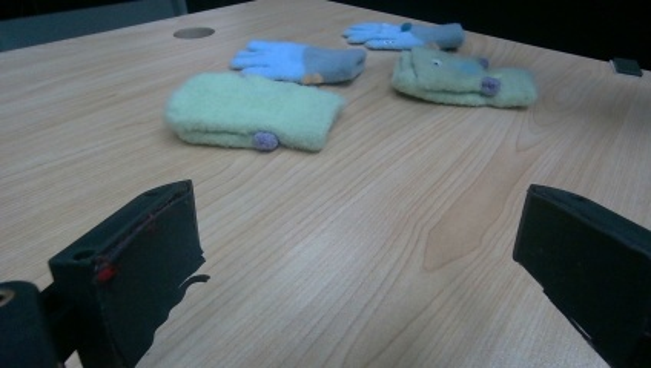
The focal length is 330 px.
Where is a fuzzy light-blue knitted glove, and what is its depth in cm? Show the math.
Position in the image: (383, 36)
Opposite edges: (346, 36), (464, 36)
Apparent size = 464 - 346 = 118 px
Physical size ≈ 13.1 cm
Distance from the camera = focal length × physical size / apparent size = 330 × 13.1 / 118 = 36.6 cm
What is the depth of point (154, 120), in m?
0.250
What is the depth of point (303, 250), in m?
0.158
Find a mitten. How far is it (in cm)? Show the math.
Position in the image: (290, 62)
Opposite edges: (234, 56), (363, 69)
Apparent size = √((363 - 234)² + (69 - 56)²) = 130 px
Physical size ≈ 13.0 cm
Distance from the camera = focal length × physical size / apparent size = 330 × 13.0 / 130 = 33.0 cm
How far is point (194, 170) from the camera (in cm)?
20.3
